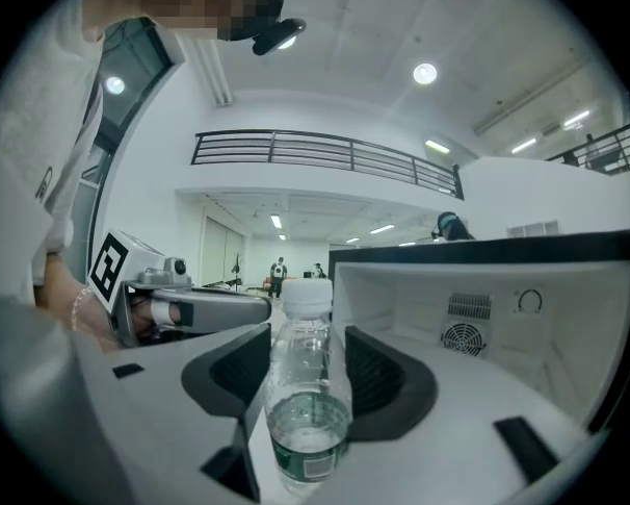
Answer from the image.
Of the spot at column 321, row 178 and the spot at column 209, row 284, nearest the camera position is the spot at column 321, row 178.
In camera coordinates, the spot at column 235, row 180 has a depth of 2.26 m.
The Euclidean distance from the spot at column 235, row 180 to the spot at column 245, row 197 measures 1.02 m.
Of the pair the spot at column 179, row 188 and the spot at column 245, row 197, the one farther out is the spot at column 245, row 197.
